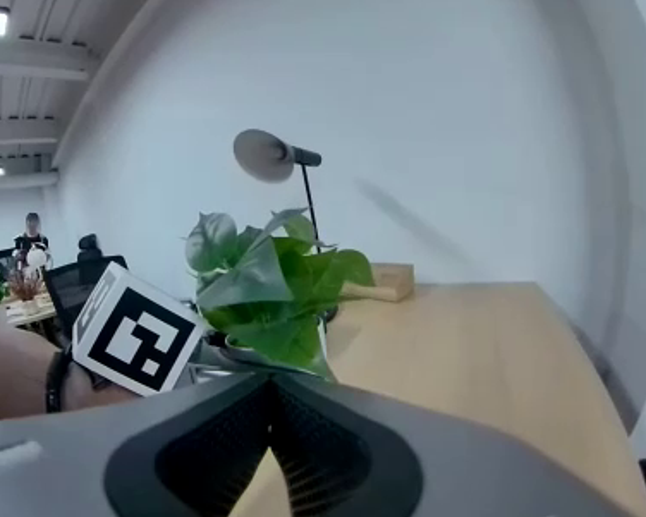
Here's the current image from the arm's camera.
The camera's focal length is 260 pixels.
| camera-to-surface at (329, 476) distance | 2.7 inches. |
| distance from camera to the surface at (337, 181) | 35.0 inches. |
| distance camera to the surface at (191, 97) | 43.5 inches. |
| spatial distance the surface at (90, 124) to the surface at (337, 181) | 107.2 inches. |
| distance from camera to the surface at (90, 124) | 69.5 inches. |
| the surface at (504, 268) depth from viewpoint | 28.0 inches. |
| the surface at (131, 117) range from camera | 55.1 inches. |
